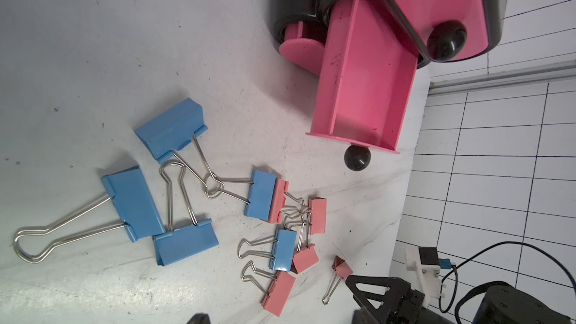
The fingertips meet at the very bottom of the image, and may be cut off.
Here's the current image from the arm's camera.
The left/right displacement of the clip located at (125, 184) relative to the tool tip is 10.7 cm to the left.
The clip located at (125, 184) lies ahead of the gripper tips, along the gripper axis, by 8.8 cm.
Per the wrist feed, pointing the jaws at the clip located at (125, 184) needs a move up.
